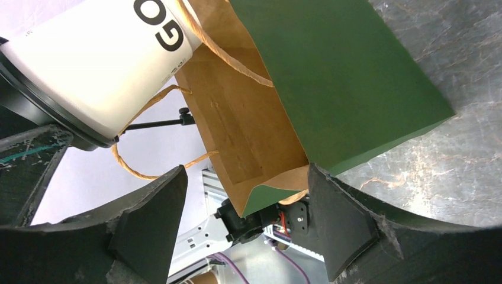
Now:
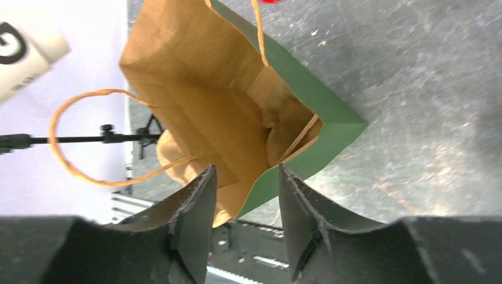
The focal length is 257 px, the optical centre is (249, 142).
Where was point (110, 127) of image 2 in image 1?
[187, 110]
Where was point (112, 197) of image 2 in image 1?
[202, 174]
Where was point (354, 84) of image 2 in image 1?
[460, 18]
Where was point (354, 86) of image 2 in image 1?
[460, 20]
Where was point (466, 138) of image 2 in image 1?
out of view
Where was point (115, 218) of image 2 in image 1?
[206, 193]
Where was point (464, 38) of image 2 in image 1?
out of view
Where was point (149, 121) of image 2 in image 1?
hidden
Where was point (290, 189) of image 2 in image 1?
on the gripper
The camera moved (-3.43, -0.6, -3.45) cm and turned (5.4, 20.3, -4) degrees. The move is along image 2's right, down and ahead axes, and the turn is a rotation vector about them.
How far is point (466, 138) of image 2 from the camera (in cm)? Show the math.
Match in image 1: out of view, so can't triangulate
Depth: about 34.2 cm
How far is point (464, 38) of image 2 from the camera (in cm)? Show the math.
Match in image 1: out of view, so can't triangulate
Depth: about 33.8 cm
